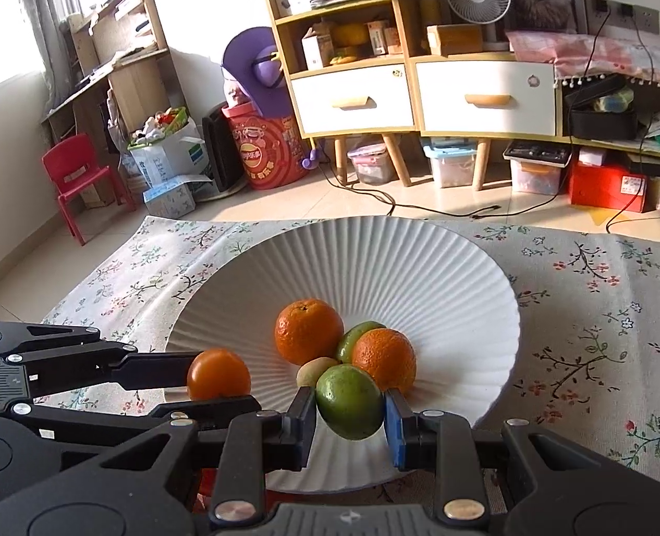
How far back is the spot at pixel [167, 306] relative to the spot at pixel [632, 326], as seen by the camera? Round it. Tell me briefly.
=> 14 cm farther.
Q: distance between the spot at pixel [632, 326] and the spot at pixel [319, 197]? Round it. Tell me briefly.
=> Around 110 cm, point to point.
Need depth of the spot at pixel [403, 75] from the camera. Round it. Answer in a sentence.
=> I'd say 92 cm.
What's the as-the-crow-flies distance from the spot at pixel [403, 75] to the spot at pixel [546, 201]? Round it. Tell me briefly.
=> Straight line: 51 cm.
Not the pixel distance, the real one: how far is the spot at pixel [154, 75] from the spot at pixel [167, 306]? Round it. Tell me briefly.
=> Estimated: 168 cm.
